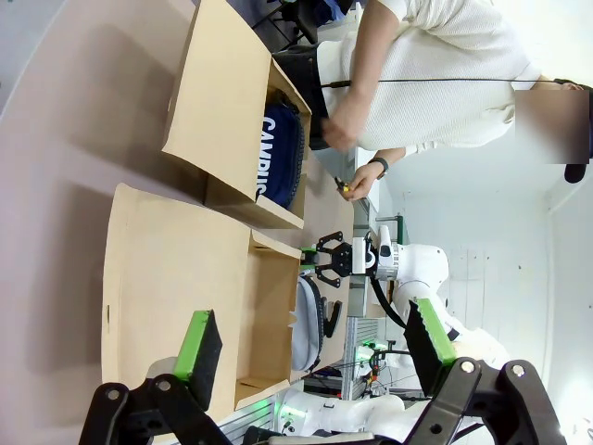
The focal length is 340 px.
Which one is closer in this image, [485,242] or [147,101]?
[147,101]

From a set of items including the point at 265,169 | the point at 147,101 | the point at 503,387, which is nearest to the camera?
the point at 503,387

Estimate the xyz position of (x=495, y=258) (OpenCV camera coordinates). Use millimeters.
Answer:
(2038, 315, 3024)

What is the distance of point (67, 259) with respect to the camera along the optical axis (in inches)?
10.65

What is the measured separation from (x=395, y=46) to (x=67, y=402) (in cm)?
90.1

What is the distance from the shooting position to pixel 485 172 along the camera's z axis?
9.733 ft

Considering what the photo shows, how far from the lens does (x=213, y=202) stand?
47.2 centimetres

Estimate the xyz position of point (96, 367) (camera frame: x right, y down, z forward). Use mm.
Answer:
(-210, 148, 289)

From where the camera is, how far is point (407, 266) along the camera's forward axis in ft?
2.411

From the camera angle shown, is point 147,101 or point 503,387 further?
point 147,101

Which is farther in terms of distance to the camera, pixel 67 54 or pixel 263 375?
pixel 263 375

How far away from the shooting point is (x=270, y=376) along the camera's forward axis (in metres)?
0.564

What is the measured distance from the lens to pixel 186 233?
1.101 ft

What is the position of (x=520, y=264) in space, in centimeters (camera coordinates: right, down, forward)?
(228.8, 38.1, 289.5)

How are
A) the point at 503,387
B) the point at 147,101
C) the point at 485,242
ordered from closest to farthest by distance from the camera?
the point at 503,387 → the point at 147,101 → the point at 485,242

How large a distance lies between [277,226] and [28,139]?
1.390 ft

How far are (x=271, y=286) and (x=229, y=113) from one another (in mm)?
347

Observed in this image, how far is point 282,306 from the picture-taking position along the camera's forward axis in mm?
595

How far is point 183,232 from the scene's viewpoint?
0.333 meters

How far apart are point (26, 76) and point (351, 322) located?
2.117 m

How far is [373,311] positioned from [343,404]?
1.281 m

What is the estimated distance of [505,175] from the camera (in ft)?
9.534

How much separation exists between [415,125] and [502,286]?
285.0 centimetres
